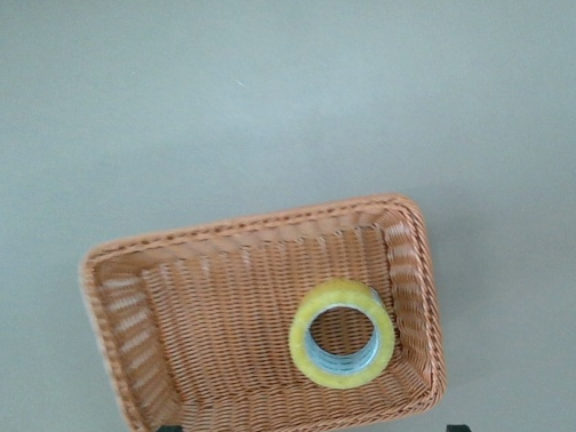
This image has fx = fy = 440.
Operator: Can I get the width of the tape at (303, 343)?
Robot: About 0.112m, judging by the image.
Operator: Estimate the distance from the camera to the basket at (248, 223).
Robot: Around 0.425m.
